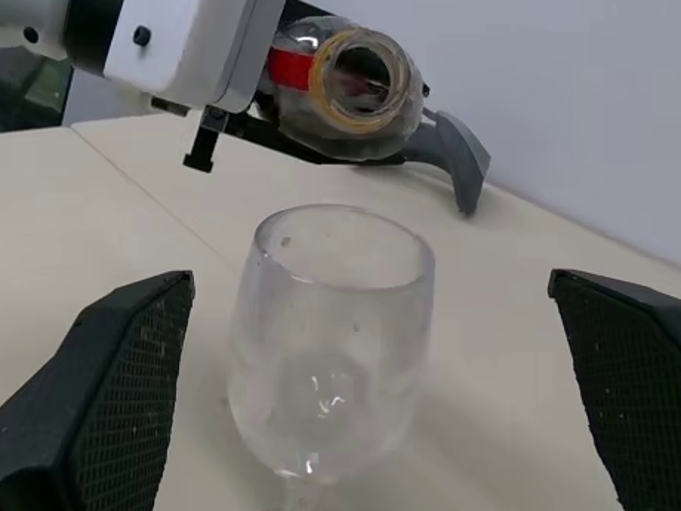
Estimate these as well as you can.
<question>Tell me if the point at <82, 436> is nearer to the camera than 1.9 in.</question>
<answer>no</answer>
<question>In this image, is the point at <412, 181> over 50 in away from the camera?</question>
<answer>no</answer>
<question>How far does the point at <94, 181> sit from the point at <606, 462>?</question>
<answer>21.9 in</answer>
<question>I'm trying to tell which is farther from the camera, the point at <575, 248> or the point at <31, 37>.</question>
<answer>the point at <575, 248></answer>
